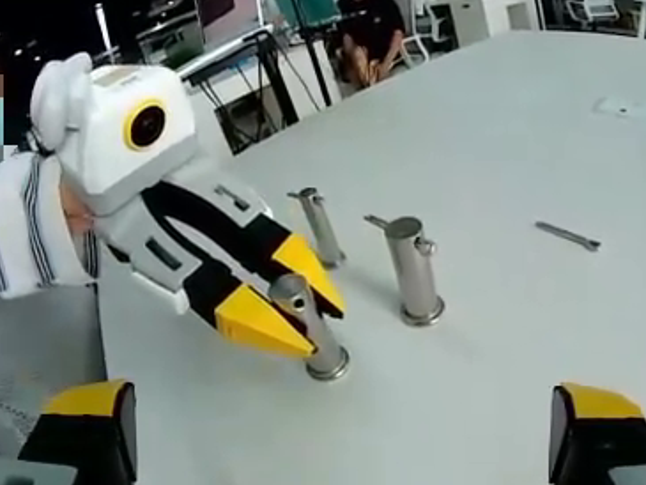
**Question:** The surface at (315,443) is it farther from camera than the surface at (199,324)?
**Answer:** no

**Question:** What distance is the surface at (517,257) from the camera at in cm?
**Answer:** ~22.5 centimeters

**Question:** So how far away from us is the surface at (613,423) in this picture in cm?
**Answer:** ~6.4 centimeters

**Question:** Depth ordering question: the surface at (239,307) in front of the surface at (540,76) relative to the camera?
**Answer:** yes

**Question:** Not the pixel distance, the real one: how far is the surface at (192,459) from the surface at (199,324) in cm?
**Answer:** ~11.7 centimeters

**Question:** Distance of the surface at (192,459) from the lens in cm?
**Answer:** ~17.9 centimeters

